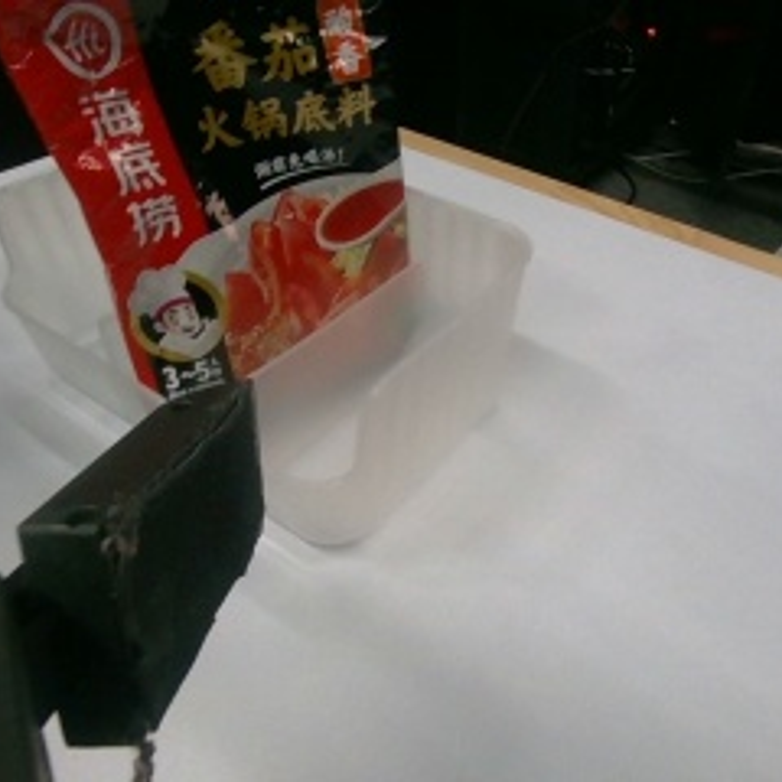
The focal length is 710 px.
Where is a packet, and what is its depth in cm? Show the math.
Pixel: (213, 105)
Edge pixels: (80, 199), (398, 169)
Size in pixels = sqrt((398 - 80)**2 + (199 - 169)**2) = 319 px
Actual size ~ 13.3 cm
Distance from the camera = focal length * actual size / size in pixels = 710 * 13.3 / 319 = 29.6 cm
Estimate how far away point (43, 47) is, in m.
0.232
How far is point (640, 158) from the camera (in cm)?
206.0
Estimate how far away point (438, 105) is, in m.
1.609
